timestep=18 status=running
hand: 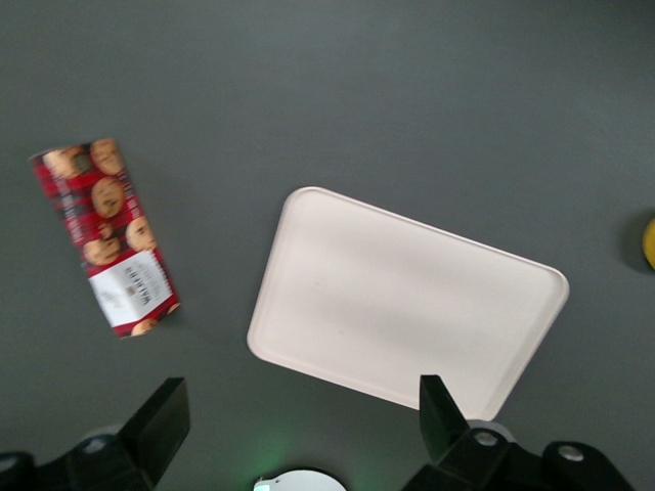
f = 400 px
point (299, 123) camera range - 479 mm
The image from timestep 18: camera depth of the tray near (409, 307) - 541 mm
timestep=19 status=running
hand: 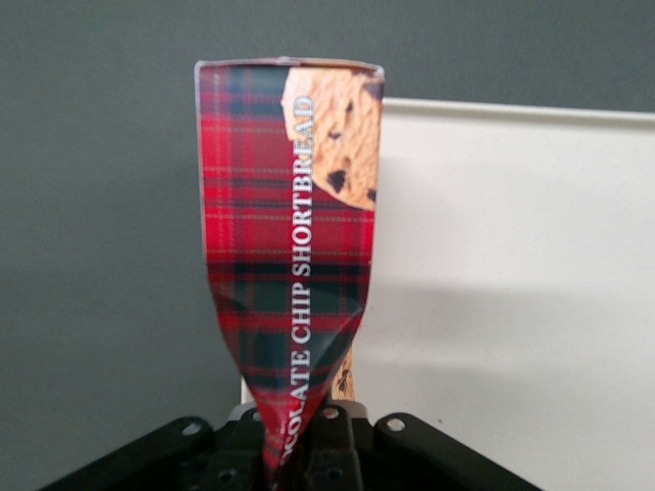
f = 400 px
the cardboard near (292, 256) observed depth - 93 mm
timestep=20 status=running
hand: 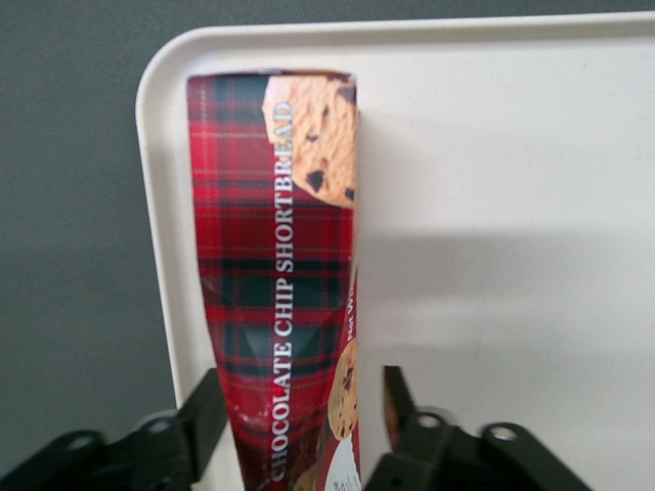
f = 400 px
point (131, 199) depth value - 182 mm
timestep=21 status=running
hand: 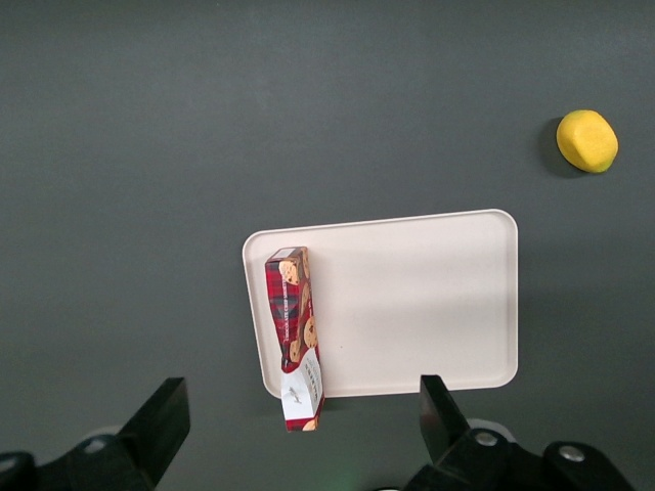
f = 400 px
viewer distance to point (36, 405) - 658 mm
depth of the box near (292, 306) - 495 mm
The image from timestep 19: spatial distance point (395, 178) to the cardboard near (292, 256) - 154 mm
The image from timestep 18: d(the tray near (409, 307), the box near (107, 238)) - 396 mm
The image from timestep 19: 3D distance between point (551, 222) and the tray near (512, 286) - 44 mm
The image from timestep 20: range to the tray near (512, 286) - 183 mm
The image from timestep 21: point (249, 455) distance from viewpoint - 651 mm
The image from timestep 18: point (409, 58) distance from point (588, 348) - 449 mm
